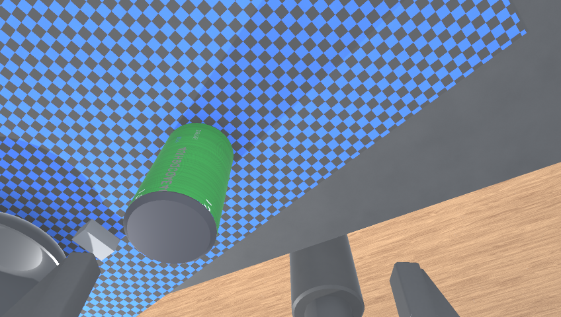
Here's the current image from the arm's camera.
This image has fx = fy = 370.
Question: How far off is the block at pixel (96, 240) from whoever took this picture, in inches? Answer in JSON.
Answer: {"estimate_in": 15.7}

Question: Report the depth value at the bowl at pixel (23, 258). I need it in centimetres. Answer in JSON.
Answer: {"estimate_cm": 43.0}

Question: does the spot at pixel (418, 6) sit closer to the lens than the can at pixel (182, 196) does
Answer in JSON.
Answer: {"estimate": false}

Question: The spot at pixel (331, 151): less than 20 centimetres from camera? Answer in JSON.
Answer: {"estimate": false}

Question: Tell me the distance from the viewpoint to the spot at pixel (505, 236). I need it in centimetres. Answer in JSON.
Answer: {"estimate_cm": 136.6}

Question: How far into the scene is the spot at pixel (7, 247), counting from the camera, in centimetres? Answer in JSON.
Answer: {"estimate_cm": 42.1}

